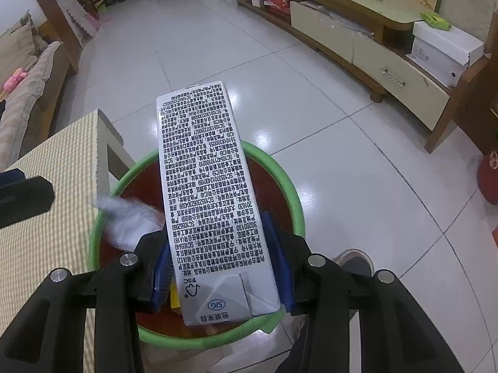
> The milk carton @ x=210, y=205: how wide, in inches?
About 1.5in, judging by the image.
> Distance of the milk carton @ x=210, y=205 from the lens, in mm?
I'd estimate 94mm.
